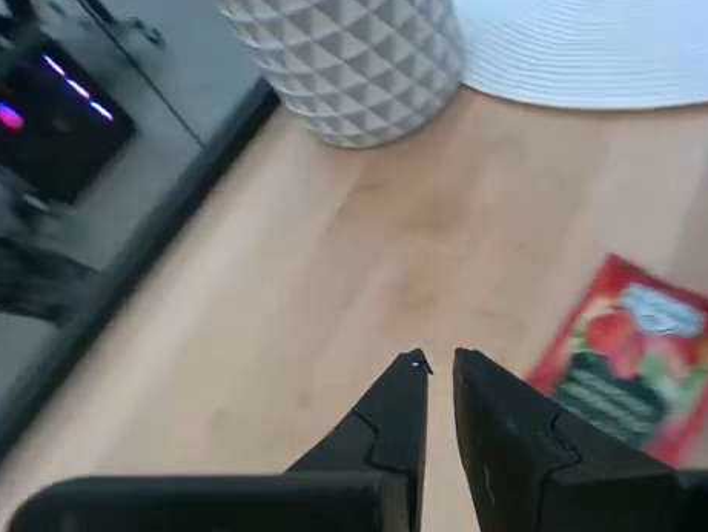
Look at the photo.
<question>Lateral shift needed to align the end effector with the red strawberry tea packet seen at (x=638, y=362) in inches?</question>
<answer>3.8 inches right</answer>
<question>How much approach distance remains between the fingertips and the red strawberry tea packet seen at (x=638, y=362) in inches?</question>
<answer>Approx. 3.5 inches</answer>
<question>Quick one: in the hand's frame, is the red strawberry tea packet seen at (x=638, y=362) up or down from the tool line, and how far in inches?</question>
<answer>2.0 inches down</answer>
